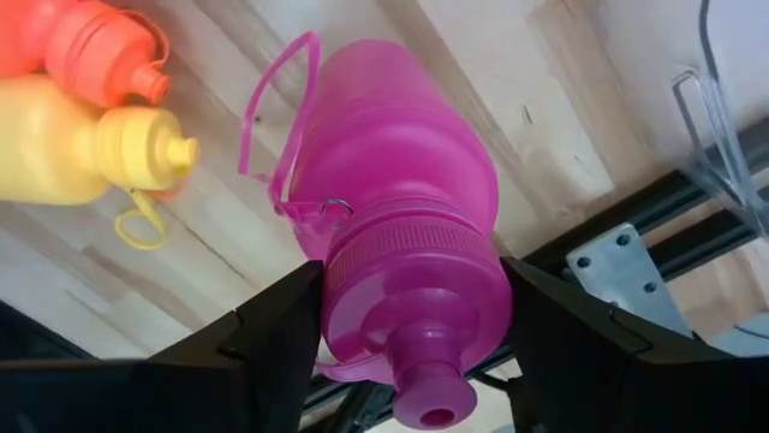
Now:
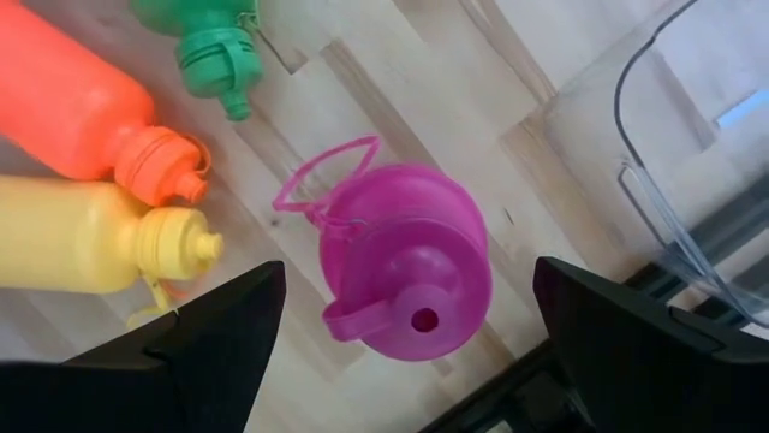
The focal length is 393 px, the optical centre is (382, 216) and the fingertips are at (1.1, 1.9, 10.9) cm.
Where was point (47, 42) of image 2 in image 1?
out of view
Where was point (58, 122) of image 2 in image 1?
out of view
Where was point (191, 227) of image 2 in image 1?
[158, 133]
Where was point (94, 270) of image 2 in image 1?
[55, 182]
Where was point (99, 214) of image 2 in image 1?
[42, 122]
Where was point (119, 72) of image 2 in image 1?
out of view
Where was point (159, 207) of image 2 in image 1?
[115, 107]
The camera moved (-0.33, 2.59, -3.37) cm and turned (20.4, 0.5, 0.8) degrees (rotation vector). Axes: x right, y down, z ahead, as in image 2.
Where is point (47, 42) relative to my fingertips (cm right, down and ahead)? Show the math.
Same point in image 1: out of view, so can't triangulate
Depth by eye ≈ 21.8 cm
Right of the camera ≈ -18.9 cm
Down from the camera ≈ -9.8 cm
From the fingertips = (right, down, depth) - fingertips = (-18.9, -9.8, 21.8) - (1.1, 1.9, 10.9) = (-20.0, -11.7, 10.9) cm
If I closed now, would that point be between the fingertips? no
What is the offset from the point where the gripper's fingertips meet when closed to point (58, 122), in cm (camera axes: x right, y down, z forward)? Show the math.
Same point in image 1: out of view, so can't triangulate
Depth by eye ≈ 21.7 cm
Right of the camera ≈ -18.2 cm
Down from the camera ≈ -5.3 cm
From the fingertips = (right, down, depth) - fingertips = (-18.2, -5.3, 21.7) - (1.1, 1.9, 10.9) = (-19.3, -7.2, 10.8) cm
If I closed now, would that point be between the fingertips? no
